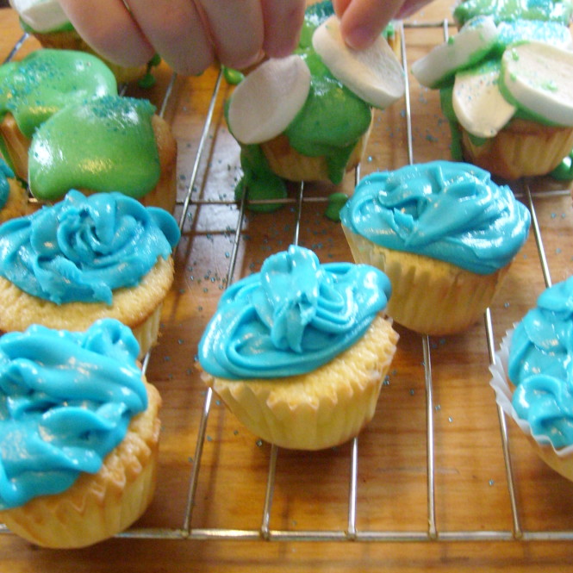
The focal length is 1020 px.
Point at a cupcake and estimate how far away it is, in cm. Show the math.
Pixel: (301, 349)
Edges: (257, 434), (346, 264)
Span in the image = sqrt((346 - 257)**2 + (434 - 264)**2) = 192 px
Actual span ~ 4.9 cm
Depth = focal length * actual span / span in the image = 1020 * 4.9 / 192 = 26.0 cm
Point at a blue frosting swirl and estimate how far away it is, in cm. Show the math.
Pixel: (290, 315)
Edges: (198, 354), (386, 277)
Span in the image = sqrt((386 - 198)**2 + (354 - 277)**2) = 203 px
Actual span ~ 5.2 cm
Depth = focal length * actual span / span in the image = 1020 * 5.2 / 203 = 26.1 cm
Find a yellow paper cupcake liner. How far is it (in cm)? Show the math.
Pixel: (315, 396)
Edges: (243, 422), (391, 361)
Span in the image = sqrt((391 - 243)**2 + (422 - 361)**2) = 160 px
Actual span ~ 4.1 cm
Depth = focal length * actual span / span in the image = 1020 * 4.1 / 160 = 26.1 cm
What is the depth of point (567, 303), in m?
0.26
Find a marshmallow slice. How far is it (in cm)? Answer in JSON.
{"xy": [554, 83], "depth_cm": 32.3}
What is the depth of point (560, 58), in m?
0.33
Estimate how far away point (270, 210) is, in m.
0.34
